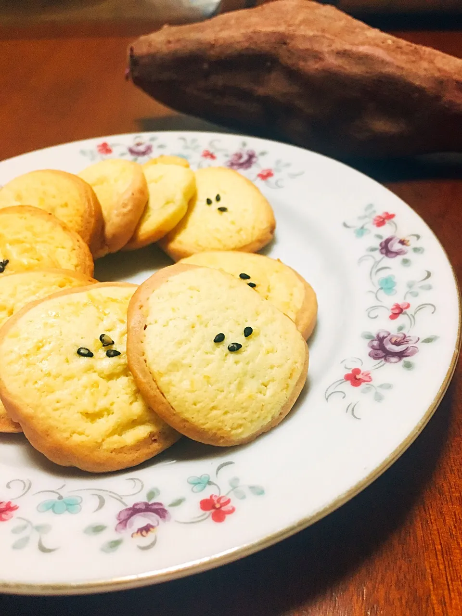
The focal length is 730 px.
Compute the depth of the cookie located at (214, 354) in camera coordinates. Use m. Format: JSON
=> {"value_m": 0.19}
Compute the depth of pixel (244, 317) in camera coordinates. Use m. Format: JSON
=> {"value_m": 0.20}
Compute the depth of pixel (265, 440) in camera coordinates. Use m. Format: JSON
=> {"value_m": 0.19}
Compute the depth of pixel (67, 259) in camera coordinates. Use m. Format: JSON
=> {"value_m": 0.23}
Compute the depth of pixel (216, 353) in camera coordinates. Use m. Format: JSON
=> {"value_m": 0.19}
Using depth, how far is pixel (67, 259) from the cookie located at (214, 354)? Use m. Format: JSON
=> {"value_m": 0.06}
